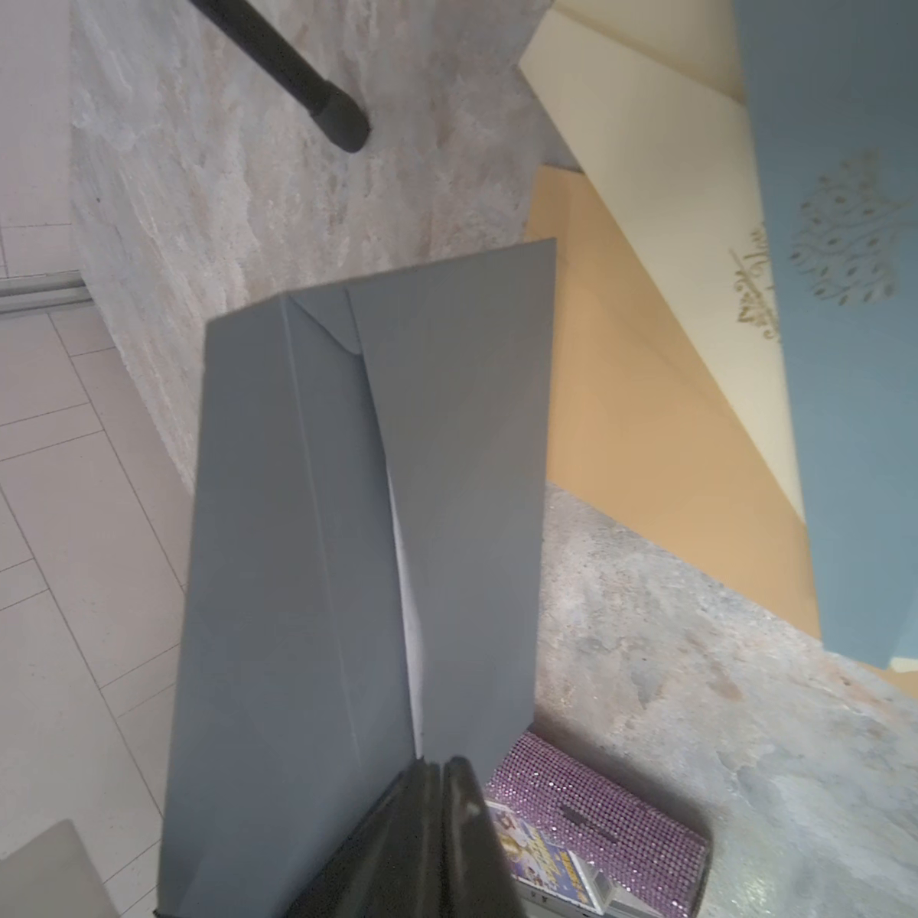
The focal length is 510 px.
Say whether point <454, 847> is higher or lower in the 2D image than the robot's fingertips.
Lower.
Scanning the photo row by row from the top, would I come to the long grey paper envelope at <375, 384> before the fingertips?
Yes.
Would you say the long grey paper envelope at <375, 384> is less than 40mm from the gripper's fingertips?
No.
